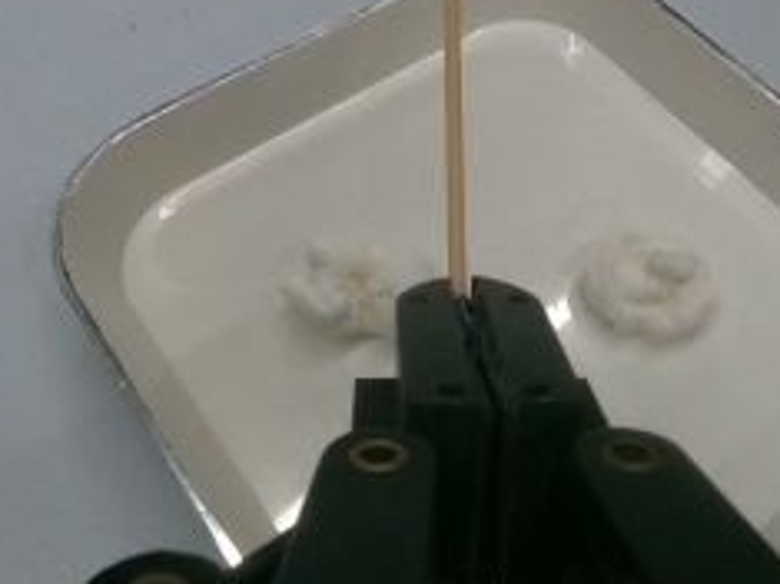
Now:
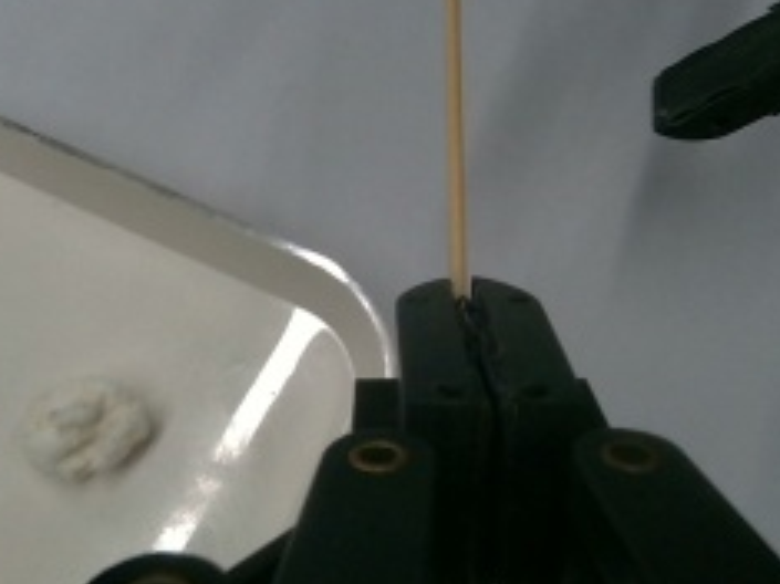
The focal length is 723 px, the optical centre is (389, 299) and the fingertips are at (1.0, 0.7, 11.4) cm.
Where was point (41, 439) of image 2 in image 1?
[627, 271]
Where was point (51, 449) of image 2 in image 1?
[633, 285]
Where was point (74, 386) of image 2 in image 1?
[671, 241]
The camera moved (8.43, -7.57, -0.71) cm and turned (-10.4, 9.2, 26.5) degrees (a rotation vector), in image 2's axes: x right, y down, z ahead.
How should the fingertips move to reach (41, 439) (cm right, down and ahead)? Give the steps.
Match in image 1: (627, 271)
Lens distortion: small
Corrected for the turn = (627, 271) rotated by (10.4, -9.2, -26.5) degrees = (447, 67)
Disparity in x = 447 - 41 = 406 px
Pixels from centre = 447 - 389 = 58 px
Depth = (focal length * move right - pixels from centre * move ahead) / disparity = (723 * 8.43 - 58 * (-0.71)) / 406 = (6094.89 - (-41.18)) / 406 = 6136.07 / 406 = 15.1 cm
Right of the camera = (x - centre x) * depth / focal length = (41 - 389) * 15.1 / 723 = -7.3 cm
Down from the camera = (y - centre y) * depth / focal length = (439 - 299) * 15.1 / 723 = 2.9 cm
From the fingertips = (right, down, depth) - fingertips = (-7.3, 2.9, 15.1) - (1.0, 0.7, 11.4) = (-8.3, 2.2, 3.7) cm
Between the fingers? no
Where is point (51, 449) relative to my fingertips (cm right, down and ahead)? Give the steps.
Match in image 1: (633, 285)
Lens distortion: small
Corrected for the turn = (633, 285) rotated by (10.4, -9.2, -26.5) degrees = (458, 77)
Disparity in x = 458 - 51 = 407 px
Pixels from centre = 458 - 389 = 69 px
Depth = (focal length * move right - pixels from centre * move ahead) / disparity = (723 * 8.43 - 69 * (-0.71)) / 407 = (6094.89 - (-48.99)) / 407 = 6143.88 / 407 = 15.1 cm
Right of the camera = (x - centre x) * depth / focal length = (51 - 389) * 15.1 / 723 = -7.1 cm
Down from the camera = (y - centre y) * depth / focal length = (449 - 299) * 15.1 / 723 = 3.1 cm
From the fingertips = (right, down, depth) - fingertips = (-7.1, 3.1, 15.1) - (1.0, 0.7, 11.4) = (-8.1, 2.4, 3.7) cm
Between the fingers? no
